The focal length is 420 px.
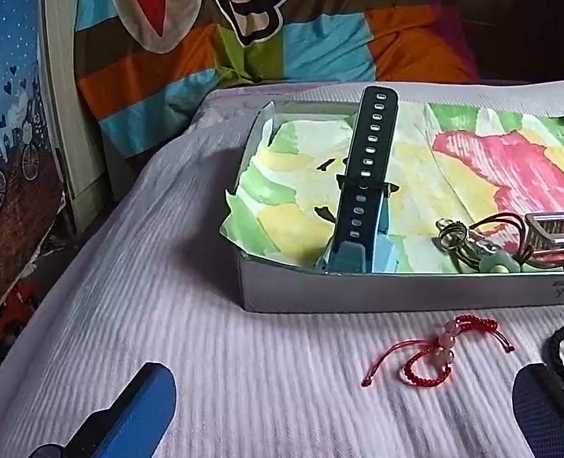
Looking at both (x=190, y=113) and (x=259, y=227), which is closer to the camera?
(x=259, y=227)

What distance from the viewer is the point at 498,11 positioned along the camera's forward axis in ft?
4.424

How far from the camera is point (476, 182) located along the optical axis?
13.11 inches

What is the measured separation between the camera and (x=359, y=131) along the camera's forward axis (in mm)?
191

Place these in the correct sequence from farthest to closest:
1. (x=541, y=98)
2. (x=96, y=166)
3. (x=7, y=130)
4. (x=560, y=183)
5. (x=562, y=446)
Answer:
1. (x=96, y=166)
2. (x=7, y=130)
3. (x=541, y=98)
4. (x=560, y=183)
5. (x=562, y=446)

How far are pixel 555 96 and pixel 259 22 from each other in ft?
3.311

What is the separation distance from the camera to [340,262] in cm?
20.2

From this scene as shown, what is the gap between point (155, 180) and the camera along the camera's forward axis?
430 millimetres

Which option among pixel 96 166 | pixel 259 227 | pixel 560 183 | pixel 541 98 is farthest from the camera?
pixel 96 166

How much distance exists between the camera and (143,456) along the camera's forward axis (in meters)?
0.089

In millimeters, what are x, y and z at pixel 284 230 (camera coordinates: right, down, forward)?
(2, 1, 262)

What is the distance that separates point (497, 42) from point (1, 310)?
6.103 feet

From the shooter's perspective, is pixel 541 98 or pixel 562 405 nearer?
pixel 562 405

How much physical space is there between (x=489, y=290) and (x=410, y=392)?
0.070 m

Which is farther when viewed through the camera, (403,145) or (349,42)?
(349,42)

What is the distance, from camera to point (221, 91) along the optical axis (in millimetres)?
1143

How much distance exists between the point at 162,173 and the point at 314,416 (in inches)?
13.67

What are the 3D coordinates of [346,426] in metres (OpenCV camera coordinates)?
(0.024, 0.079, 0.154)

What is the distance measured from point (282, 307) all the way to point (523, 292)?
129 mm

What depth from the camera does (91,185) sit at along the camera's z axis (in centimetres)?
133.1

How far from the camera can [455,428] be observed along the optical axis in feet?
0.496

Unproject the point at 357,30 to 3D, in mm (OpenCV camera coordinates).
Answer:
(217, -624, 1194)

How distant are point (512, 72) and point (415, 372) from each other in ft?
5.561
